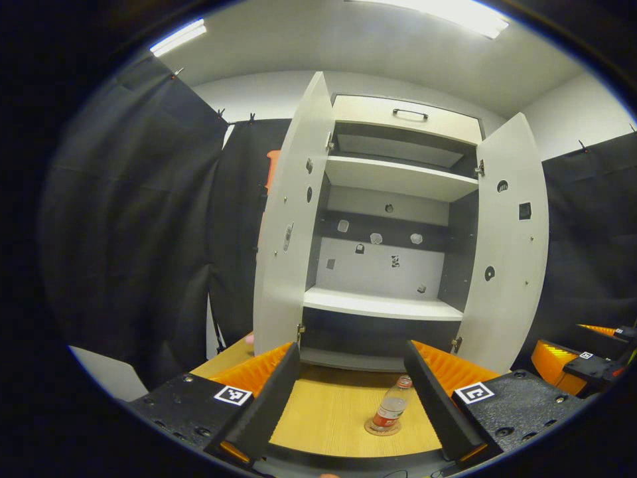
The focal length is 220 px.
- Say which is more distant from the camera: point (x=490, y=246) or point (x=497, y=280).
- point (x=490, y=246)
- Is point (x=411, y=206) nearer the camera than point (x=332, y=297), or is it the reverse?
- point (x=332, y=297)
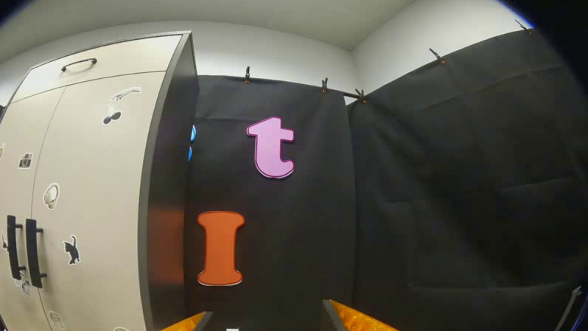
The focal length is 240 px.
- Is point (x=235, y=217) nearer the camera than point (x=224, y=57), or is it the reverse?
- point (x=235, y=217)
